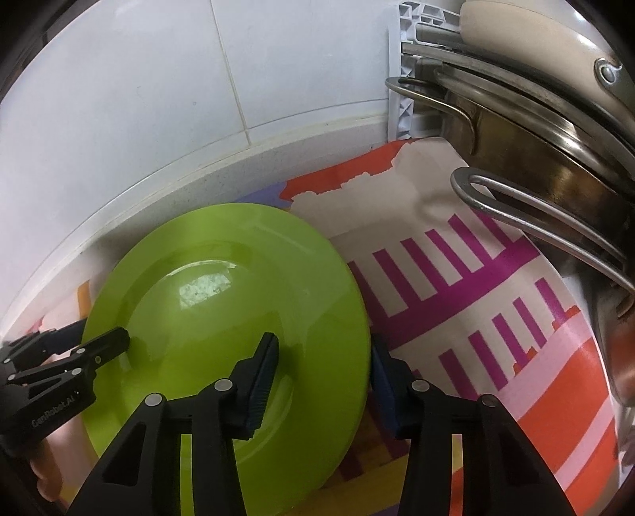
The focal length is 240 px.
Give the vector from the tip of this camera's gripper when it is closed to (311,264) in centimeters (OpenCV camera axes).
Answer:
(-0.7, -4.1, 0.4)

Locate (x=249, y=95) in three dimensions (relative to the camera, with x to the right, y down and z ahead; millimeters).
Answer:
(-55, -137, 147)

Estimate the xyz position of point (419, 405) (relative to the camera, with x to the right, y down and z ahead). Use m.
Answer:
(0.032, 0.043, 0.067)

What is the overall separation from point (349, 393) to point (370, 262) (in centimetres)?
8.6

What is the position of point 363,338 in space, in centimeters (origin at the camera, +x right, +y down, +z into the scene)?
(1.8, 2.9, 10.4)

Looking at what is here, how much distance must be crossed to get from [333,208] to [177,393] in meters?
0.168

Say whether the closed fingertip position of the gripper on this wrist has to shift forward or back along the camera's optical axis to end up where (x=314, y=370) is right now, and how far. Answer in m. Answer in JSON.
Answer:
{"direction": "back", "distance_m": 0.025}

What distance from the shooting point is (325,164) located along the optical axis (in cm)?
20.4

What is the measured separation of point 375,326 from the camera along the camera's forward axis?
5.15 inches

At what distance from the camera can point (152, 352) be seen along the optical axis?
131 mm

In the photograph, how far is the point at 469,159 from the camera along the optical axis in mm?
124

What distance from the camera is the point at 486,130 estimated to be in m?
0.101

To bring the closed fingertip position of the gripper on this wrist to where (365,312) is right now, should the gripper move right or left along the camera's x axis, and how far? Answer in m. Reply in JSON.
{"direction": "right", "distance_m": 0.019}

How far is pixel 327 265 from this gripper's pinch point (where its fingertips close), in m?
0.041

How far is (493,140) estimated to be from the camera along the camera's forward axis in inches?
3.98

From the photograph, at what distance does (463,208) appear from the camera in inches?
5.90

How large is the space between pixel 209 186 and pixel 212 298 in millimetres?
96

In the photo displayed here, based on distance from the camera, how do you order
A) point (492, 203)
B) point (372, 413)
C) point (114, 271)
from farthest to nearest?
1. point (114, 271)
2. point (372, 413)
3. point (492, 203)

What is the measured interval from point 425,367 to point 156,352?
16.6 cm

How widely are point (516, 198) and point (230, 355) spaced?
0.173m

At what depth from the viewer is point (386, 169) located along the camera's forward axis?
0.639ft

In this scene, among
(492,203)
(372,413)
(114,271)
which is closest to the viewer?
(492,203)

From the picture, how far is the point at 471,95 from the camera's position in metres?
0.093

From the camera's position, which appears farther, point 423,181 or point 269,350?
point 423,181

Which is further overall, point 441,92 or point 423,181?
point 423,181

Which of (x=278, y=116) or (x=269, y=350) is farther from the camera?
(x=278, y=116)

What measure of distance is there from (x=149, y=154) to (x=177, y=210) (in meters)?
0.057
